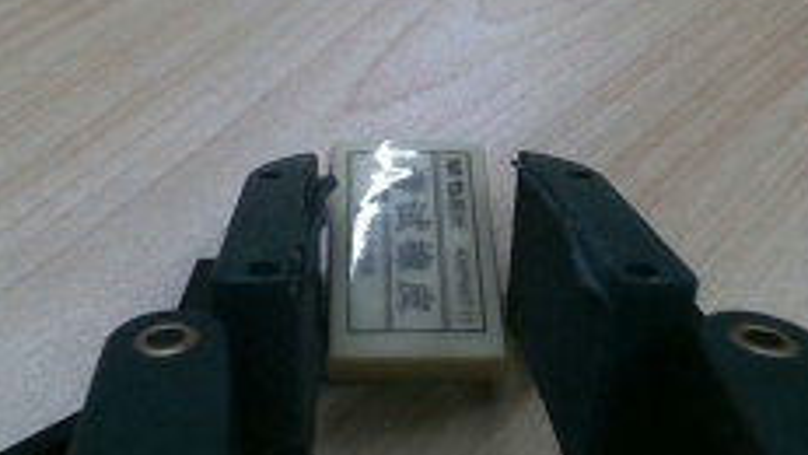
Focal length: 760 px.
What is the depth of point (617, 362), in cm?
7.1
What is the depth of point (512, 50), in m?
0.136
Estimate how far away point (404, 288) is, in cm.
9.0
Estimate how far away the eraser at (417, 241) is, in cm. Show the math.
True size ≈ 3.0 cm
Edge pixels: (417, 145), (417, 379)
Apparent size = 379 − 145 = 234 px
Depth = focal length × true size / apparent size = 760 × 3.0 / 234 = 9.7 cm
